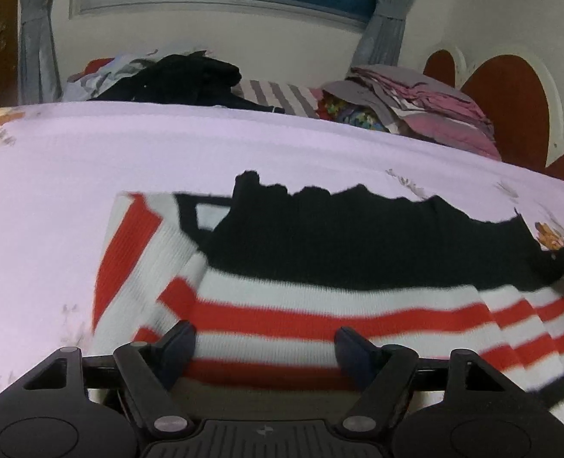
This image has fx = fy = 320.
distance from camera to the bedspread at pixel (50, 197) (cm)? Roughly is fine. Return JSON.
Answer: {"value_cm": 21}
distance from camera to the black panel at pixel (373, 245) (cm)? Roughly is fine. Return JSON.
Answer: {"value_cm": 23}
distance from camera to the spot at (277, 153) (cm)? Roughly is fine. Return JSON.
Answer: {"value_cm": 32}
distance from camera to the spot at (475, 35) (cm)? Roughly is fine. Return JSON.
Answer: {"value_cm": 125}
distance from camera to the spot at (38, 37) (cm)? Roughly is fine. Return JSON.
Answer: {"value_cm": 106}
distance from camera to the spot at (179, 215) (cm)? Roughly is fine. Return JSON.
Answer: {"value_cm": 20}
